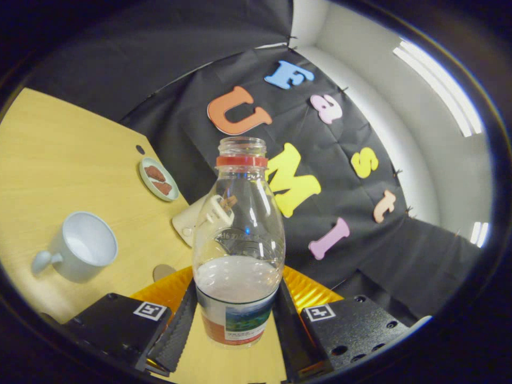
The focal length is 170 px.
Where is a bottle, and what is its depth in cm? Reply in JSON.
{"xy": [238, 248], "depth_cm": 9.2}
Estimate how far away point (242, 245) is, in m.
0.092
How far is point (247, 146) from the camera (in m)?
0.098
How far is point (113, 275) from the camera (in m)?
0.222
